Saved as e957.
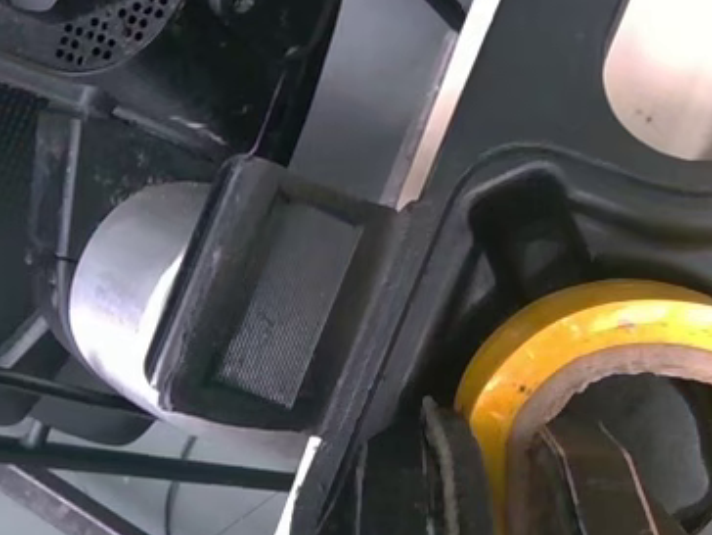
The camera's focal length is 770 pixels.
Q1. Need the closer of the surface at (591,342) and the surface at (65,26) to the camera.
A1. The surface at (591,342)

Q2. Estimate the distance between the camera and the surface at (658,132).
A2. Around 4.6in

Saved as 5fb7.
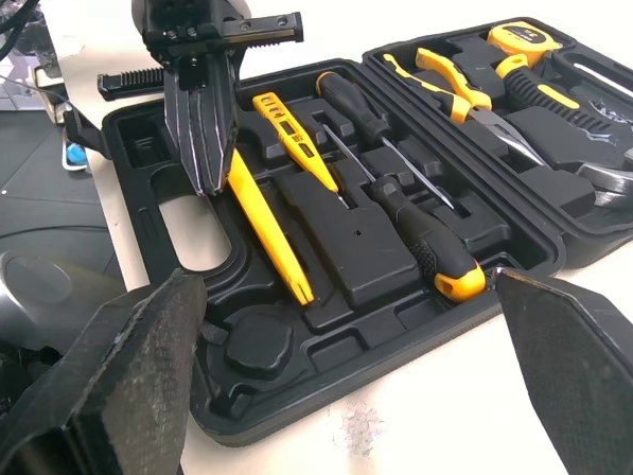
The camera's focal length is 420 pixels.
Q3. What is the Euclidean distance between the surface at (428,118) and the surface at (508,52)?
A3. Around 5.4in

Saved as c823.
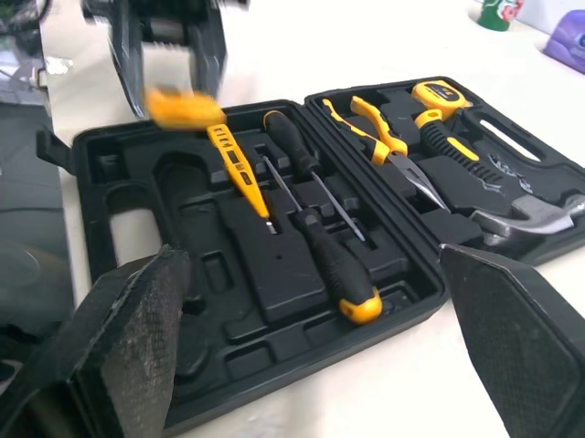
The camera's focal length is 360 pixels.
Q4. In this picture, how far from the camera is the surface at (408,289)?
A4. Around 8.7in

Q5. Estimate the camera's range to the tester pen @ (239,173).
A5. Around 10.6in

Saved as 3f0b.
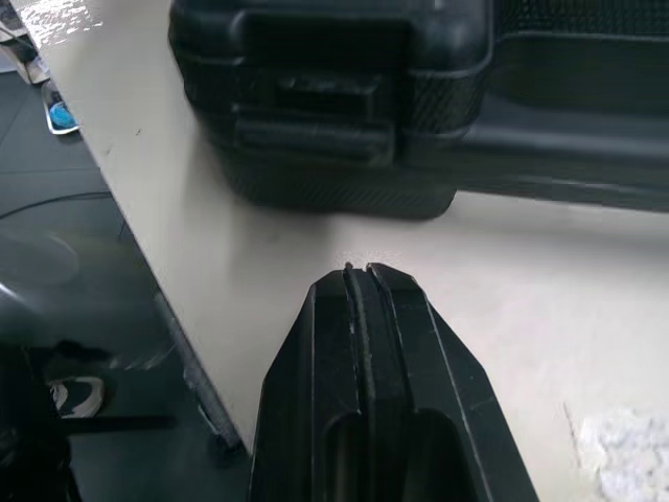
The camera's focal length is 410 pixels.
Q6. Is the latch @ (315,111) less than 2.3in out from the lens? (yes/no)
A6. No

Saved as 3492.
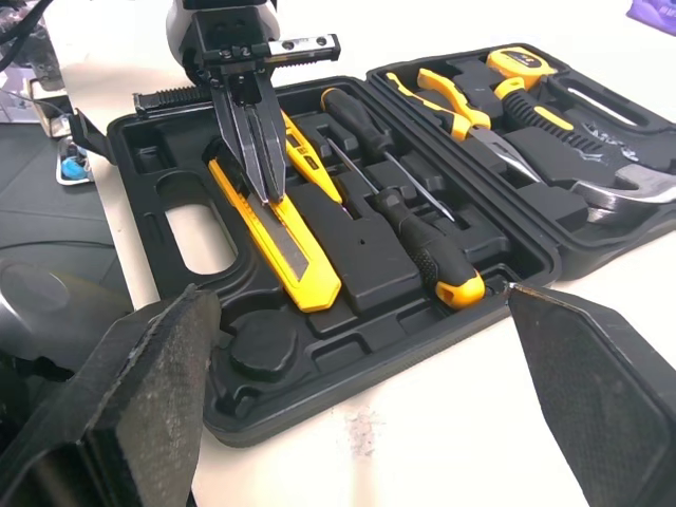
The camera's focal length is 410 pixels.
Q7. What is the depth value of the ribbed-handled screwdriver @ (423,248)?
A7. Around 8.5in

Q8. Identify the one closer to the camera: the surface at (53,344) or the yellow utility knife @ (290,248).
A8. The yellow utility knife @ (290,248)

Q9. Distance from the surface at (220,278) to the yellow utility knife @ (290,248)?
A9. Around 1.5in

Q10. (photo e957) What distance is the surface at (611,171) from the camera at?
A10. Around 3.9in

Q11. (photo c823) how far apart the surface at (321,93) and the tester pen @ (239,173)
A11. Around 5.3in

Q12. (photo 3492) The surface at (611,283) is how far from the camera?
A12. Around 9.3in

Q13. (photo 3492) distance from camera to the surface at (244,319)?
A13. Around 7.7in

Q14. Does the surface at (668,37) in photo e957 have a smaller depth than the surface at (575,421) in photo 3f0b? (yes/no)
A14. No

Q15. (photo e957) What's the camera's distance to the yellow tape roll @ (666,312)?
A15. Around 3.3in

